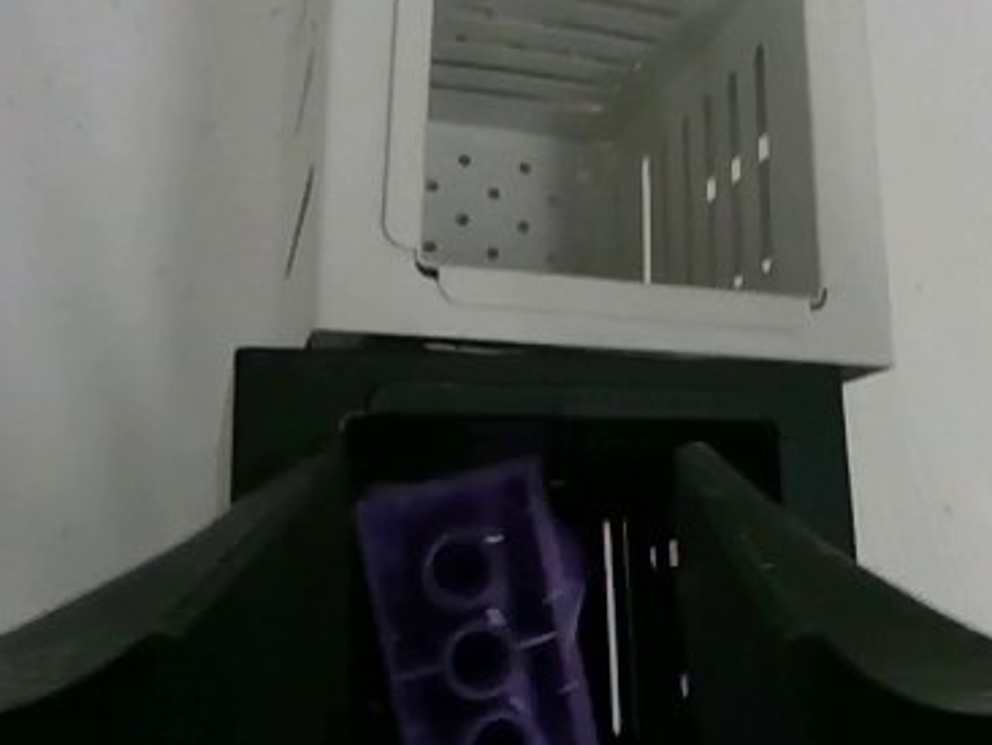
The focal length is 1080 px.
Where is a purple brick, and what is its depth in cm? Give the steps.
Pixel: (472, 564)
Opposite edges: (392, 681), (575, 642)
Size in pixels = √((575 − 392)² + (681 − 642)²) = 187 px
Actual size ≈ 2.9 cm
Depth = focal length × actual size / size in pixels = 1080 × 2.9 / 187 = 16.7 cm
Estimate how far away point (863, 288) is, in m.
0.201
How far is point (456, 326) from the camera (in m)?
0.175
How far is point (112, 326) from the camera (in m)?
0.282
